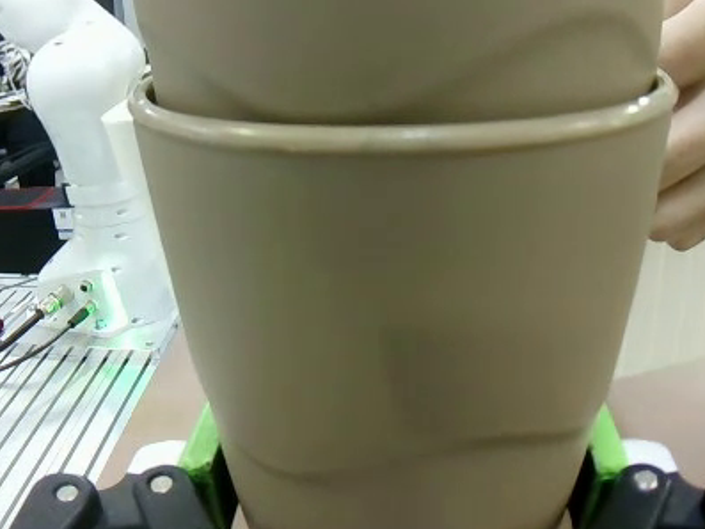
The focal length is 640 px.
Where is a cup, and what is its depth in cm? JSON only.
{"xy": [403, 295], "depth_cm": 7.0}
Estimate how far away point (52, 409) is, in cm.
66.4
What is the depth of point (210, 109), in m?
0.070
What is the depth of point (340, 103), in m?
0.064
